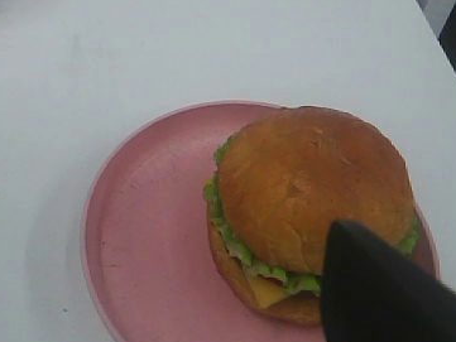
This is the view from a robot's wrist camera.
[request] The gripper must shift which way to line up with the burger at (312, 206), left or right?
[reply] right
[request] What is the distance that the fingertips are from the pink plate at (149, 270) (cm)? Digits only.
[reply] 27.0
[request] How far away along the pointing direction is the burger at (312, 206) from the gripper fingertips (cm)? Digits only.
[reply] 16.7
